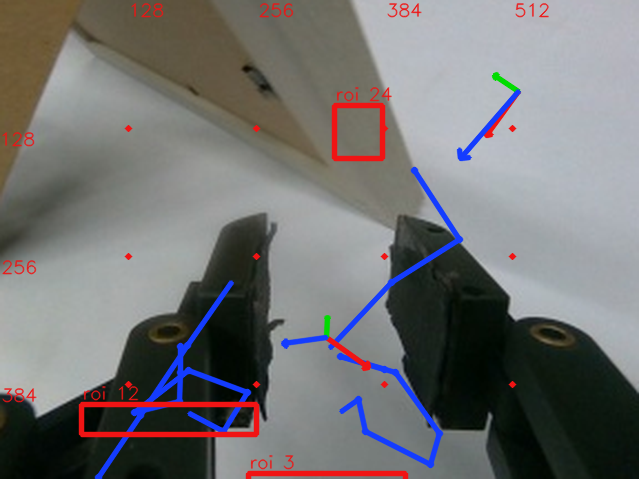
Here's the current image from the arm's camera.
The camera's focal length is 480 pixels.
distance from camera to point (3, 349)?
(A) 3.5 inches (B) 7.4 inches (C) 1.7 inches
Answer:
(B)
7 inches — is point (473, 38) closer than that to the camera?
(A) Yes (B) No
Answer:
(B)
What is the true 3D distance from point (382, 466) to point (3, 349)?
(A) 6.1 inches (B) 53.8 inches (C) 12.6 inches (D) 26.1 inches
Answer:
(A)
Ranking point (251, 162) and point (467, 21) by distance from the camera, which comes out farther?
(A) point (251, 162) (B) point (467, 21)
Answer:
(B)
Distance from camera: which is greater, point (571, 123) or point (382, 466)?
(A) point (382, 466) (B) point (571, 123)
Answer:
(B)
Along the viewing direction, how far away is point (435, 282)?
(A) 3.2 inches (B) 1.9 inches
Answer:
(A)
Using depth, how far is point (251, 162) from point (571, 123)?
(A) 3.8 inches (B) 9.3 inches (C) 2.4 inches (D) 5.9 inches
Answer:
(D)
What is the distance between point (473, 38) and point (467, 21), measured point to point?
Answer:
0.8 inches
